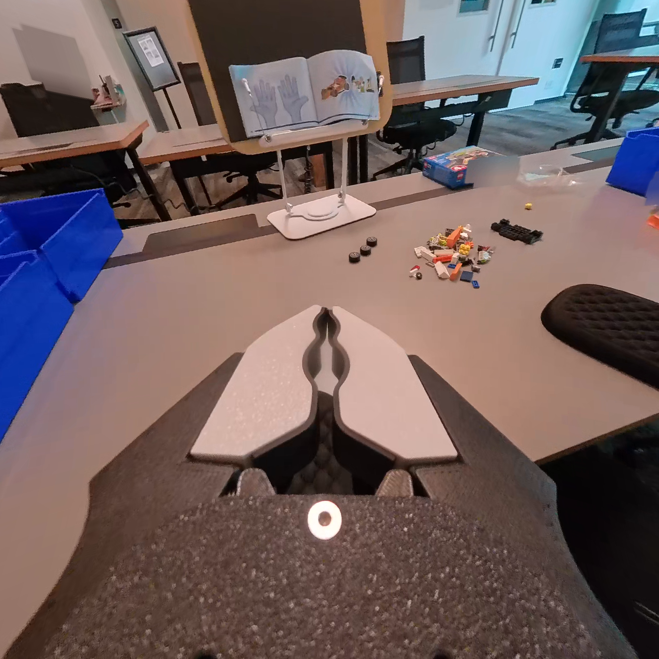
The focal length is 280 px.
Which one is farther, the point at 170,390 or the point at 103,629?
the point at 170,390

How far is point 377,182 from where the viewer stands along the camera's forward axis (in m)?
0.781

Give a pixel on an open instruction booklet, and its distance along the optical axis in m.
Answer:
(307, 92), 0.494 m

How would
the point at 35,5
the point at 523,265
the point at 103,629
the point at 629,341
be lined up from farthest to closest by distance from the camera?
the point at 35,5 → the point at 523,265 → the point at 629,341 → the point at 103,629

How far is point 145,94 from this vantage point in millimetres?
3845

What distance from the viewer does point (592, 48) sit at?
431.8cm

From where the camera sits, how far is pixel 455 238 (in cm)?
49.3

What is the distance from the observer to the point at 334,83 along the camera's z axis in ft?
1.615

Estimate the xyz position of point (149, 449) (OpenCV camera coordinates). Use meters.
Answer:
(-0.042, 0.028, 0.064)

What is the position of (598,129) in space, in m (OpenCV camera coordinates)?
(2.388, -1.775, 2.458)

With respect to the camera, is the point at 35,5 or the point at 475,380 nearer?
the point at 475,380

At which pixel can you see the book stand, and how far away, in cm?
(321, 214), 63.6 cm

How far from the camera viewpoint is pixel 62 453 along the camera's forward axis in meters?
0.287

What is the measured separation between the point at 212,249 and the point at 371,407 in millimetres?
601

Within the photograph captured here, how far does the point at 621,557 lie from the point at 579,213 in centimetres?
57.8

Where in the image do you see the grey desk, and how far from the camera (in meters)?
(214, 303), 0.449 meters

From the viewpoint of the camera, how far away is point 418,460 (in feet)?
0.207

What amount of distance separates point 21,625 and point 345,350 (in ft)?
1.055

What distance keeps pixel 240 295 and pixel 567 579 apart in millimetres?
461

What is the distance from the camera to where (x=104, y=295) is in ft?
1.616
